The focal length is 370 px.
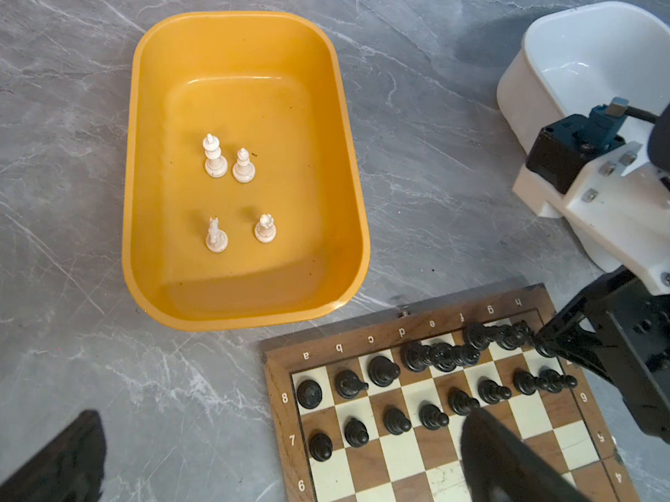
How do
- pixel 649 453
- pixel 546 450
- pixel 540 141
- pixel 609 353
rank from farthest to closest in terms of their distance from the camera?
pixel 649 453 > pixel 546 450 > pixel 540 141 > pixel 609 353

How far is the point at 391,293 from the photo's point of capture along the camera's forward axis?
324 mm

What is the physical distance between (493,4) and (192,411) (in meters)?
0.516

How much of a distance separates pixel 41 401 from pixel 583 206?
0.365 m

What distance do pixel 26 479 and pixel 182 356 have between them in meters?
0.218

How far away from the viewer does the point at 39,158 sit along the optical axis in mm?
289

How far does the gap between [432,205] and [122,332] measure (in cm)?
28.2

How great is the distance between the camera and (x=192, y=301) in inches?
11.15

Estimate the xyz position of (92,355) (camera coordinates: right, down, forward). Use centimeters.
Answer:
(-18.1, 7.2, 26.1)

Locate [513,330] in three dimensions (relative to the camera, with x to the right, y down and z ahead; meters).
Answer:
(0.129, 0.053, 0.301)

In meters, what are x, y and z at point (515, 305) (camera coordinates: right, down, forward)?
(0.142, 0.039, 0.327)

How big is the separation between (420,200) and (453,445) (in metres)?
0.184

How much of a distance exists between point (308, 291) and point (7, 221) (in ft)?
0.828

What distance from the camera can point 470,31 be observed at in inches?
16.95

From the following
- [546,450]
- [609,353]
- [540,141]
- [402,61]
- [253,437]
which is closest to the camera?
[609,353]

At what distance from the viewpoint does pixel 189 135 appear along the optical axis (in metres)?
0.319

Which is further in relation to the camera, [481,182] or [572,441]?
[481,182]

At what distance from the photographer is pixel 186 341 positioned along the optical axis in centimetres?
27.8

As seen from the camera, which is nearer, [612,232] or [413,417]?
[612,232]

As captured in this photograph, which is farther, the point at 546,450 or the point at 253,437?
the point at 546,450

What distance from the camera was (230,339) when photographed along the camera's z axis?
0.935 feet

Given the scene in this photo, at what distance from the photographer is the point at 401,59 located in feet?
1.308

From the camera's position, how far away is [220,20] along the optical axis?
11.46 inches
